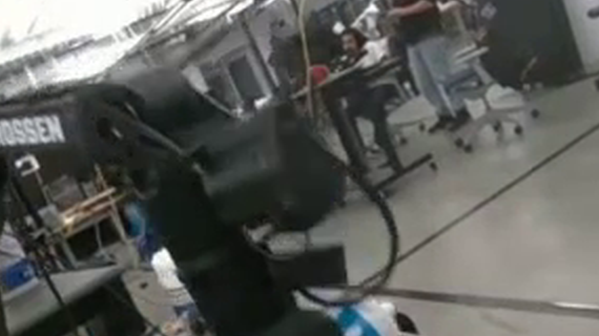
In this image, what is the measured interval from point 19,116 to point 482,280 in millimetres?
2817

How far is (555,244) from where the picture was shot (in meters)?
3.11

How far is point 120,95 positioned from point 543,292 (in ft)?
8.43

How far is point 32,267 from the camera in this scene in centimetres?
145.9

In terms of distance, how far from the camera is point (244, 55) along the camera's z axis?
472.3 centimetres

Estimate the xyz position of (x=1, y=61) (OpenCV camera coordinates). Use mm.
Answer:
(-2005, -714, 4519)

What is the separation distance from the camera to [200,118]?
453mm

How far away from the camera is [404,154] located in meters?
4.80

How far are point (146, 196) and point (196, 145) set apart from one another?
51 millimetres

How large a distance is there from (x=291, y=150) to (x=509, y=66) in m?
4.48

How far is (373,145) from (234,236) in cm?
438.3

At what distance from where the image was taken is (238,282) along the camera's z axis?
451 mm

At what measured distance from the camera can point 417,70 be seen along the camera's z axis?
4707mm

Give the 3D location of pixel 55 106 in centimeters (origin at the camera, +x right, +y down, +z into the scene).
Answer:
(-17.0, -4.3, 47.1)

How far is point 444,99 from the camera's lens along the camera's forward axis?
4.72 meters

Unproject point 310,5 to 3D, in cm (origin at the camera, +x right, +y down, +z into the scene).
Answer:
(5.5, -105.8, 468.0)

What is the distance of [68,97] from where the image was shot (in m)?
0.47
